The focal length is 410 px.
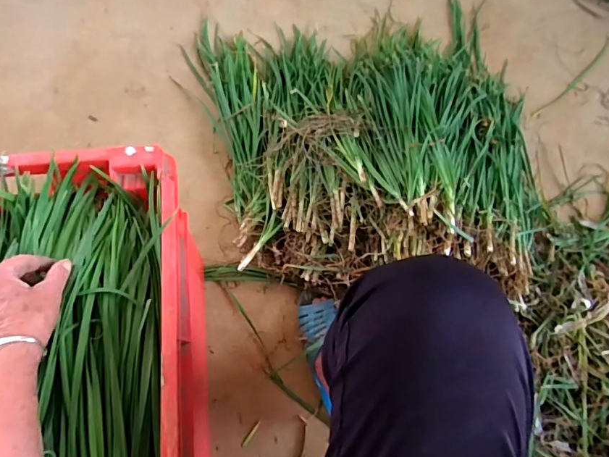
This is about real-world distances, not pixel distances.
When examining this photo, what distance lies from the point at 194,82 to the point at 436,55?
603mm

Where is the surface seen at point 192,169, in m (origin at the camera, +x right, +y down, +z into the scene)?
(-0.239, -0.127, 0.872)

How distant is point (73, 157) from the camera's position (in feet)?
1.684

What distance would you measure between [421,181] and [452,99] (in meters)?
0.306

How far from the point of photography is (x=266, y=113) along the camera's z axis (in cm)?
87.3

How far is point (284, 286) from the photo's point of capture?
0.794m

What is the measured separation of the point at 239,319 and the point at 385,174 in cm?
37.8

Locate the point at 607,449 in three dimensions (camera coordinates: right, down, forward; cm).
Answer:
(49.5, 36.0, 66.9)

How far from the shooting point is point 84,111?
0.932 metres

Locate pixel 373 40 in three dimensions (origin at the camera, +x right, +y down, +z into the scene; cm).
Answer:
(17.8, -48.5, 104.3)

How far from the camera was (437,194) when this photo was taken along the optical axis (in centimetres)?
67.7

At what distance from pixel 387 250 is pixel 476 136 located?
32.4 cm

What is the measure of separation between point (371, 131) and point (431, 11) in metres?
0.555

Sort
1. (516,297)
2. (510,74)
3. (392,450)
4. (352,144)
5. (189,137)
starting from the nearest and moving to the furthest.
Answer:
(392,450) < (516,297) < (352,144) < (189,137) < (510,74)

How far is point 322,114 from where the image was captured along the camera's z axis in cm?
84.3

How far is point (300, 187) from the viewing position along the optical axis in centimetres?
76.3

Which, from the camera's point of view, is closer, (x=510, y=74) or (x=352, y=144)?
(x=352, y=144)

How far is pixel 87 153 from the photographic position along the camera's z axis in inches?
20.21

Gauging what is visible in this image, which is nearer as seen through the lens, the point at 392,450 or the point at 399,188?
the point at 392,450

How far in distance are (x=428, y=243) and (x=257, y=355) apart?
14.14 inches

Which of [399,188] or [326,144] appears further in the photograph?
[326,144]

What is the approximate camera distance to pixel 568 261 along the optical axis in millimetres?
791

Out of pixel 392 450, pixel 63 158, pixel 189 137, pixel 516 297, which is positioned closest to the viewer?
pixel 392 450
